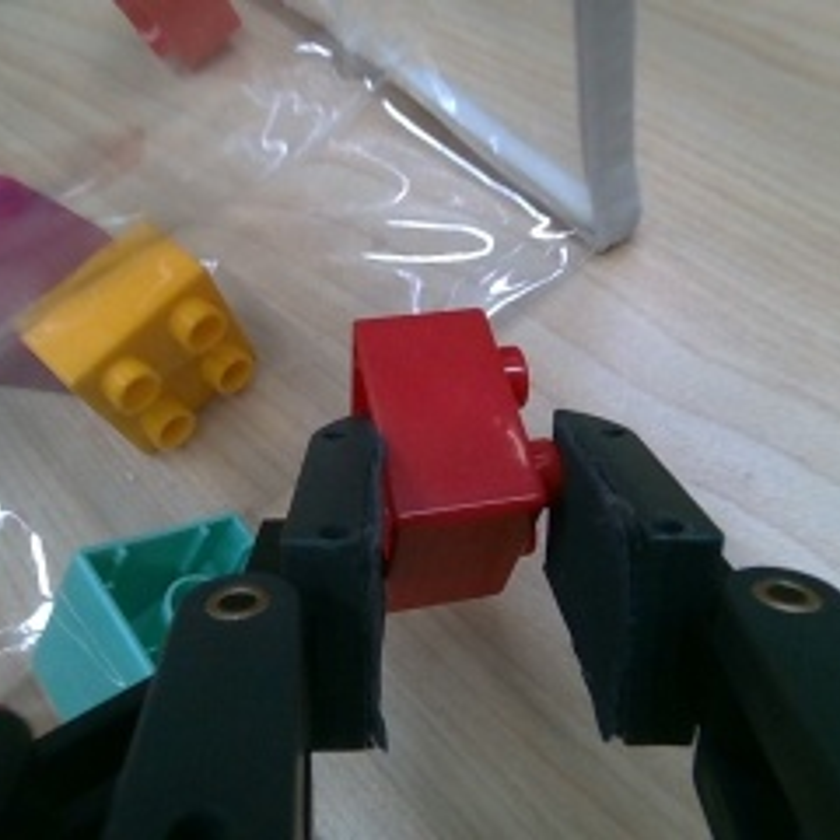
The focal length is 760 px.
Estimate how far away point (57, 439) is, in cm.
16.0
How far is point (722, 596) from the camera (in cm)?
6.9
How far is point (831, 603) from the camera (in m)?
0.066
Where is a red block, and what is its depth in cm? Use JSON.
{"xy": [439, 379], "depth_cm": 9.8}
